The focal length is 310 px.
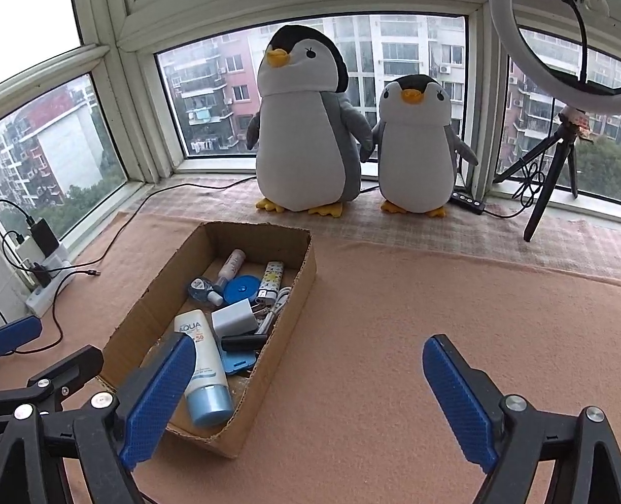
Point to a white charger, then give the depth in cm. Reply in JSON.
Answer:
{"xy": [233, 316], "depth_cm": 32.7}

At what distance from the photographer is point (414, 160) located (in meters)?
0.414

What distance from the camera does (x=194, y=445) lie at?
0.813 feet

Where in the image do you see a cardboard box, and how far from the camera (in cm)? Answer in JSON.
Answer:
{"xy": [296, 283], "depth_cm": 32.4}

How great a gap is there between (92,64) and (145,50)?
0.127 meters

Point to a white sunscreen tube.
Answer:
(200, 359)

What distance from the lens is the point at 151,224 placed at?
0.558 metres

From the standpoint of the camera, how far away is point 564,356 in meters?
0.251

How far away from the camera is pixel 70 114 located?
1.589 feet

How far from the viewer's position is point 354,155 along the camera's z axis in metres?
0.471

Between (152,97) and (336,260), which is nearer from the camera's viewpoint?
(336,260)

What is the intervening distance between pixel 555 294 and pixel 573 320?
0.152 feet

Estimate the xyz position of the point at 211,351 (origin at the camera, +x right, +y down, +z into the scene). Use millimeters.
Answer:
(-102, 103, 302)

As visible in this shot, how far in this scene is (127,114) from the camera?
575 millimetres

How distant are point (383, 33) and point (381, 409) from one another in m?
0.539

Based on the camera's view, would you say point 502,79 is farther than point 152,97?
No

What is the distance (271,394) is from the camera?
0.286 metres

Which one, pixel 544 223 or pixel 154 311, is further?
pixel 544 223

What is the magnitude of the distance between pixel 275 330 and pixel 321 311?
8.4 centimetres

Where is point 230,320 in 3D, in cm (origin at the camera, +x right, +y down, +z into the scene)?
(-8.6, 7.3, 32.3)
